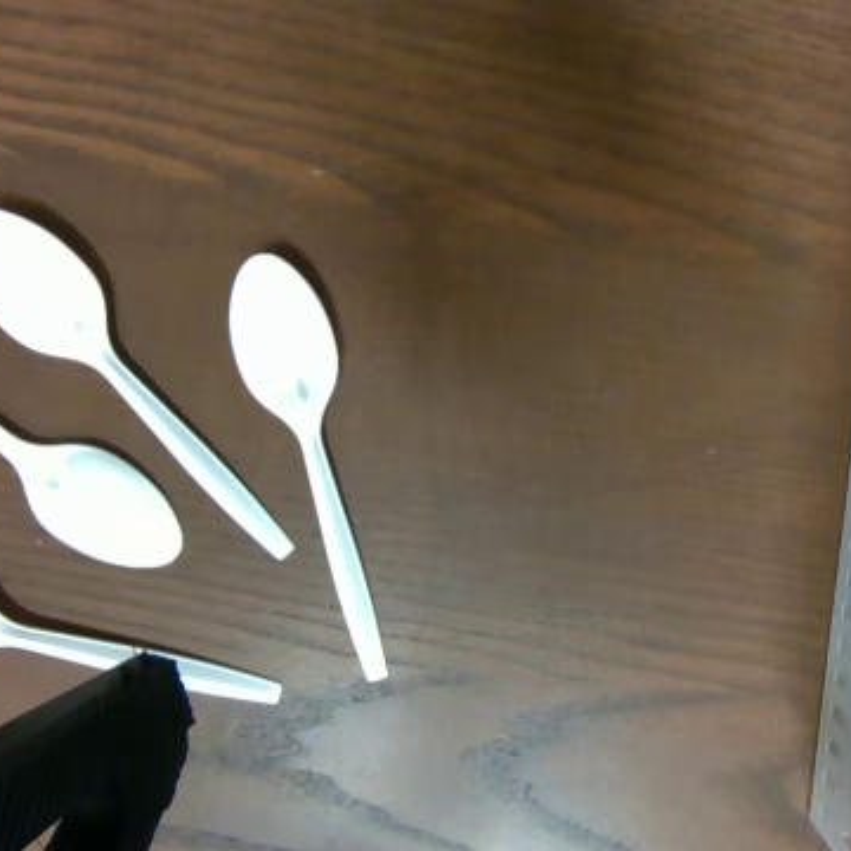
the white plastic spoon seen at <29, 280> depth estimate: 285 millimetres
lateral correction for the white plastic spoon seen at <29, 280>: Left
